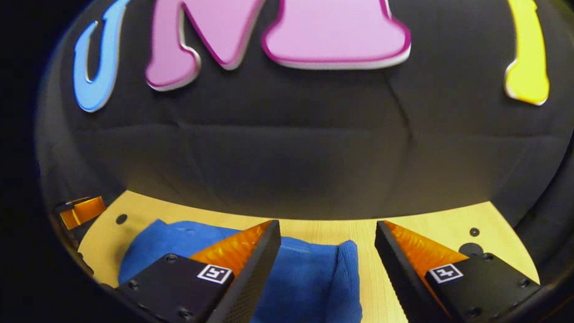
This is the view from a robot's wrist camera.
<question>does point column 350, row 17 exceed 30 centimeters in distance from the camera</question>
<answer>no</answer>
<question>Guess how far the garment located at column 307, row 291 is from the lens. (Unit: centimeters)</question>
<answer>23.0 centimeters</answer>
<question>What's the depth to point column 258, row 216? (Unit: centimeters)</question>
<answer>37.4 centimeters</answer>
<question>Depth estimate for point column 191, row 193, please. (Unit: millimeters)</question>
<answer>371 millimeters</answer>
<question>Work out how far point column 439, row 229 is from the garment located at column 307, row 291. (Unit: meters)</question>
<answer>0.268 meters</answer>
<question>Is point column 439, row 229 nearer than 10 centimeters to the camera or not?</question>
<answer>no</answer>
